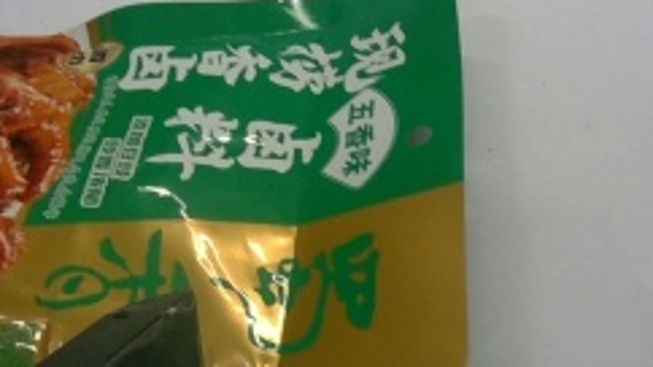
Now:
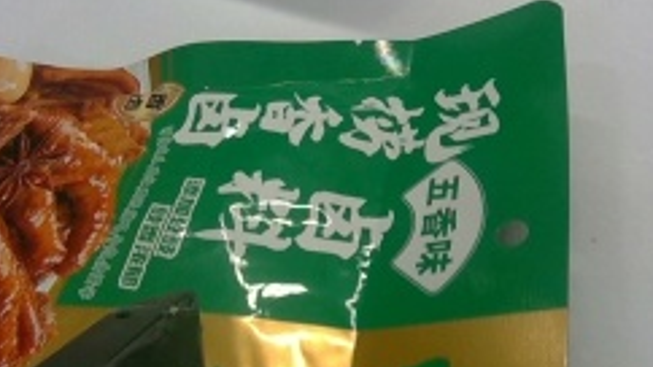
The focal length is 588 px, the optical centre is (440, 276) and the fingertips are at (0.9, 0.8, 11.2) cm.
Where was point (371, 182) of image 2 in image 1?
[299, 111]
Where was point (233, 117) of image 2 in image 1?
[172, 65]
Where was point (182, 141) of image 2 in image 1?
[126, 87]
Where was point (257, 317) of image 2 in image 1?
[210, 220]
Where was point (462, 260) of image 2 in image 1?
[380, 161]
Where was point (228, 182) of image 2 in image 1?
[172, 116]
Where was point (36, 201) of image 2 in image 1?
out of view
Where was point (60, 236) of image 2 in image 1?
[20, 171]
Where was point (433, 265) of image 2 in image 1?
[356, 168]
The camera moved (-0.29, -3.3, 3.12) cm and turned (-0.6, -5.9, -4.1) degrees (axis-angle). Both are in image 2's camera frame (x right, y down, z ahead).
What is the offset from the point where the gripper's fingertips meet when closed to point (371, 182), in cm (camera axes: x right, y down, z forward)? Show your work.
In image 1: (299, 111)
Lens distortion: small
With the camera's turn undone = (299, 111) rotated by (0.6, 5.9, 4.1) degrees = (373, 100)
Parallax in y = 100 - 182 = -82 px
Pixels from centre = 100 - 276 = -176 px
Depth = (focal length * move down - pixels from centre * move ahead) / parallax = (588 * (-3.3) - (-176) * 3.12) / (-82) = (-1940.4 - (-549.12)) / (-82) = -1391.28 / (-82) = 17.0 cm
Right of the camera = (x - centre x) * depth / focal length = (371 - 440) * 17.0 / 588 = -2.0 cm
Down from the camera = (y - centre y) * depth / focal length = (182 - 276) * 17.0 / 588 = -2.7 cm
From the fingertips = (right, down, depth) - fingertips = (-2.0, -2.7, 17.0) - (0.9, 0.8, 11.2) = (-2.9, -3.5, 5.8) cm
Is that point where the fingertips would close? no
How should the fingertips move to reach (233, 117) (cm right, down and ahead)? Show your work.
In image 1: (172, 65)
Lens distortion: small
With the camera's turn undone = (172, 65) rotated by (0.6, 5.9, 4.1) degrees = (256, 50)
Parallax in y = 50 - 117 = -67 px
Pixels from centre = 50 - 276 = -226 px
Depth = (focal length * move down - pixels from centre * move ahead) / parallax = (588 * (-3.3) - (-226) * 3.12) / (-67) = (-1940.4 - (-705.12)) / (-67) = -1235.28 / (-67) = 18.4 cm
Right of the camera = (x - centre x) * depth / focal length = (233 - 440) * 18.4 / 588 = -6.5 cm
Down from the camera = (y - centre y) * depth / focal length = (117 - 276) * 18.4 / 588 = -5.0 cm
From the fingertips = (right, down, depth) - fingertips = (-6.5, -5.0, 18.4) - (0.9, 0.8, 11.2) = (-7.4, -5.8, 7.2) cm
Is that point where the fingertips would close? no
